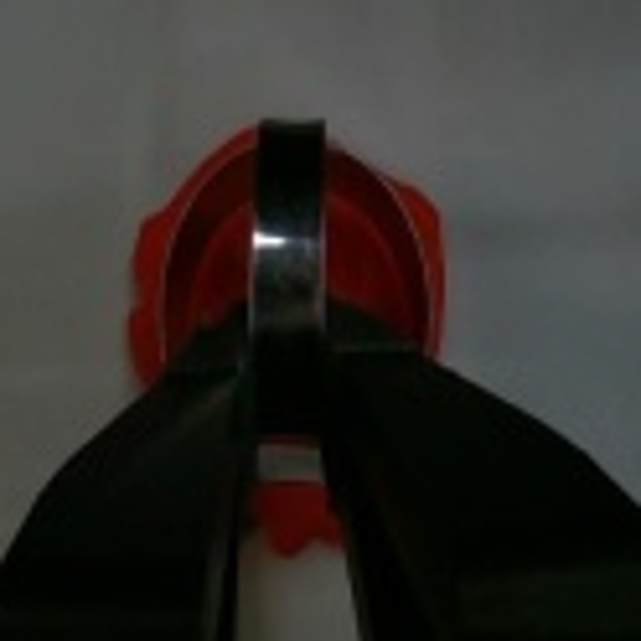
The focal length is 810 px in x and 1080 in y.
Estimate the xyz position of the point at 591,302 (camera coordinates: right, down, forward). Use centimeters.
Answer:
(7.0, -0.4, 22.0)

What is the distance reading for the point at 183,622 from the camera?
71 millimetres

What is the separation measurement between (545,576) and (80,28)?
203mm

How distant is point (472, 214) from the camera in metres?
0.224

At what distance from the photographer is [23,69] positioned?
0.234m

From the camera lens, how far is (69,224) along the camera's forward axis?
227 mm

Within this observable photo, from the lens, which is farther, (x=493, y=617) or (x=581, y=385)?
(x=581, y=385)

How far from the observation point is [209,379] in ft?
0.358

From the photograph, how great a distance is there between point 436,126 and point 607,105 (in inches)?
1.81

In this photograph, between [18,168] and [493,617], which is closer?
[493,617]

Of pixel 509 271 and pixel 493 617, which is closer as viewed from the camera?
pixel 493 617

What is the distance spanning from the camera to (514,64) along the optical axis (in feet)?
0.753

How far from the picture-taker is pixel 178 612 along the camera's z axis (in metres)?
0.071

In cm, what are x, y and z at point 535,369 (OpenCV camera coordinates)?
(5.5, 0.9, 21.8)

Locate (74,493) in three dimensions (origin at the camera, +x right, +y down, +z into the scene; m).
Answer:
(-0.026, 0.013, 0.083)

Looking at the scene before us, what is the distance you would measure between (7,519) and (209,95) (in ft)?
0.346

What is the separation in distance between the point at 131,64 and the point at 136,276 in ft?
0.169

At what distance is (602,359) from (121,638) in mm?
173

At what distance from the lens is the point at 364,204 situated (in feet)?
0.667

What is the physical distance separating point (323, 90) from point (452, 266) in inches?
2.04

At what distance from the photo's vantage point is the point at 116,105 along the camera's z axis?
0.759ft
